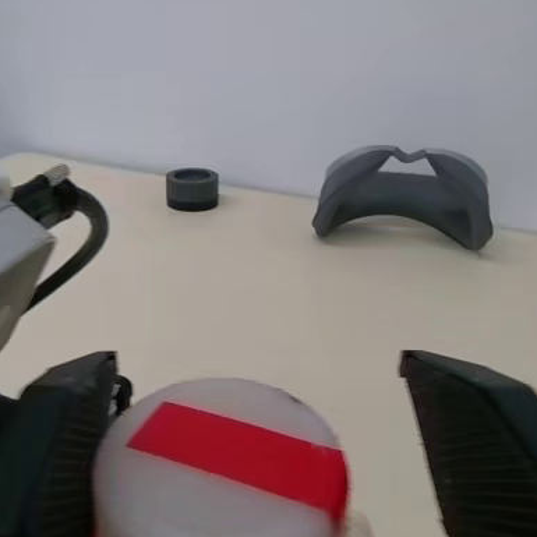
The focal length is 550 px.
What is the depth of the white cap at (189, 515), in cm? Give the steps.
Actual size ≈ 3.5 cm
Opposite edges: (98, 515), (342, 515)
Size in pixels = 342 - 98 = 244 px
Depth = focal length × actual size / size in pixels = 550 × 3.5 / 244 = 7.9 cm
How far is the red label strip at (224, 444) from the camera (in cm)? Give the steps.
Actual size ≈ 3.3 cm
Opposite edges: (150, 417), (346, 490)
Size in pixels = √((346 - 150)² + (490 - 417)²) = 209 px
Depth = focal length × actual size / size in pixels = 550 × 3.3 / 209 = 8.7 cm
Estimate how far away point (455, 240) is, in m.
0.542
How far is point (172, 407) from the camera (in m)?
0.093
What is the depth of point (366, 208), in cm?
54.8
